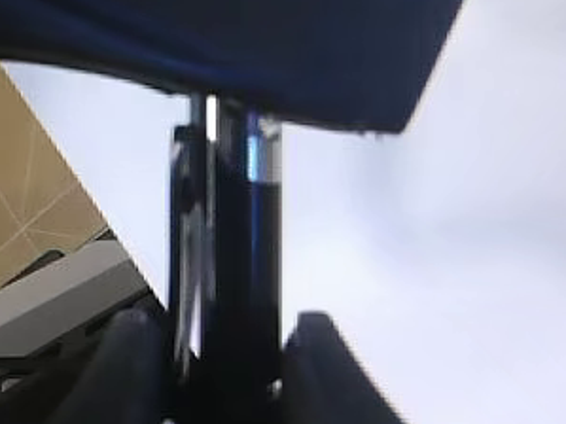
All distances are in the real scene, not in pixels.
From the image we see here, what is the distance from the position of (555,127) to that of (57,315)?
558mm

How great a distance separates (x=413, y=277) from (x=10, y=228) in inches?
40.24

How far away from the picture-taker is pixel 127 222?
399 mm

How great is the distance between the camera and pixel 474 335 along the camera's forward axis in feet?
1.163

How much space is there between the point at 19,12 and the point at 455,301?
0.301 m

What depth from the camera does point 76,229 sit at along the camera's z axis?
1.248 m

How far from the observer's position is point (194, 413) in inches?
4.21

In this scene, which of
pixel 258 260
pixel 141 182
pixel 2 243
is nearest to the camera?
pixel 258 260

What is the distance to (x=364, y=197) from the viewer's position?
0.367 metres

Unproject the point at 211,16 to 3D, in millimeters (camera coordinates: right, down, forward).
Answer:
(-6, -17, 80)

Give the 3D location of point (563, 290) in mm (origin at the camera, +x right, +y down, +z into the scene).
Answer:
(100, 28, 346)

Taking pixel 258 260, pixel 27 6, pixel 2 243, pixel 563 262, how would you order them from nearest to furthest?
pixel 27 6 → pixel 258 260 → pixel 563 262 → pixel 2 243

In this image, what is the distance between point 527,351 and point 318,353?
10.30 inches

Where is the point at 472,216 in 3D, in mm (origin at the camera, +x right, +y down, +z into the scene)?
(71, 1, 355)

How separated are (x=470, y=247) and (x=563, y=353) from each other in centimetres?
4.9

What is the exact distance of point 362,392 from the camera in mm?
96

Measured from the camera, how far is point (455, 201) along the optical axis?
14.07 inches

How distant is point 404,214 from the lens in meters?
0.363

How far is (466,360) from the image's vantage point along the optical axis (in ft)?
1.166

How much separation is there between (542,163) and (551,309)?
0.173 ft

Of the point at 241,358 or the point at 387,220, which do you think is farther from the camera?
the point at 387,220

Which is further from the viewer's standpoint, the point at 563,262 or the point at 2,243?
the point at 2,243

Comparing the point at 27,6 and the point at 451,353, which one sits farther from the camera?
the point at 451,353
